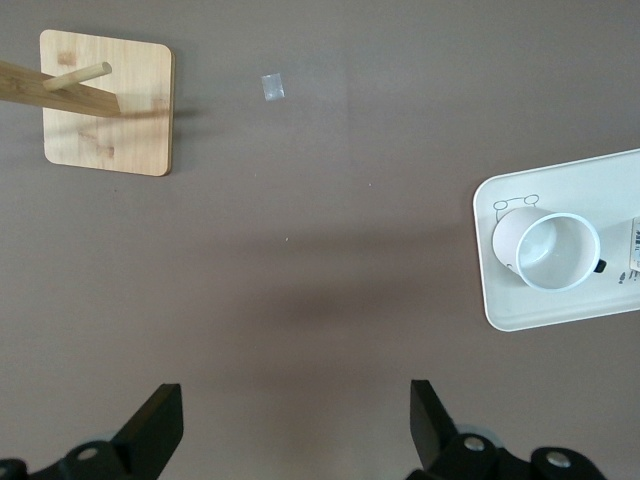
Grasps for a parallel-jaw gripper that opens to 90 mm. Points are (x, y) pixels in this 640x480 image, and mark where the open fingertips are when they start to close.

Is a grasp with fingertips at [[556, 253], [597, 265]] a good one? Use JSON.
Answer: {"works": true}

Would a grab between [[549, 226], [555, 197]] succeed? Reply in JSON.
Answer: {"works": true}

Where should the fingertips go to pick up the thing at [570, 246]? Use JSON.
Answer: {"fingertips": [[549, 228], [567, 197]]}

